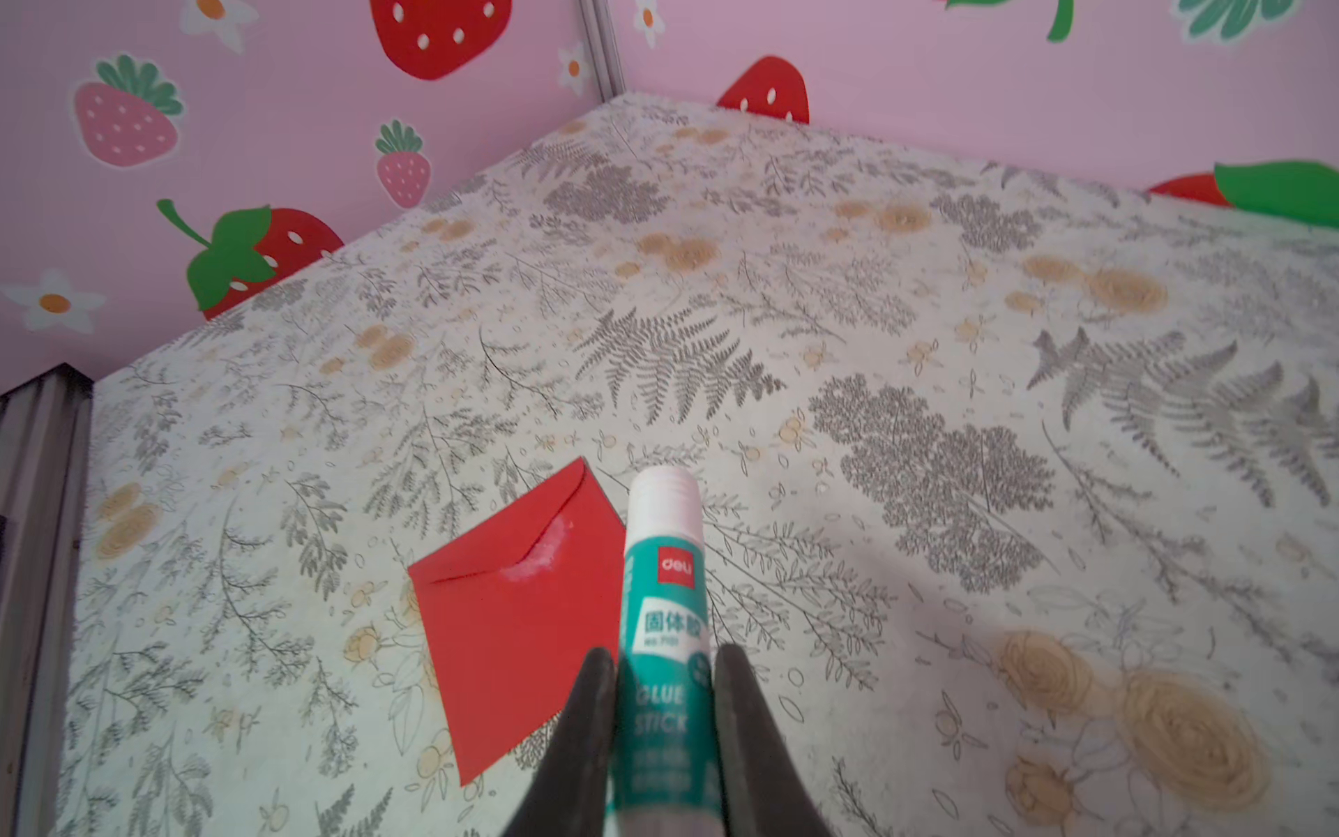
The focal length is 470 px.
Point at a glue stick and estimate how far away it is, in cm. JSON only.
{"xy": [667, 762], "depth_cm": 7.3}
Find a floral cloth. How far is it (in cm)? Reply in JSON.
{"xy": [987, 385], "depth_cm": 27.0}
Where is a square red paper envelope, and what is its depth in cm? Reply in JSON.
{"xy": [518, 588], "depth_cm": 24.6}
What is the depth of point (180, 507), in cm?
33.5
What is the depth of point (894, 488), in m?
0.242
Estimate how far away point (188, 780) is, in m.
0.220
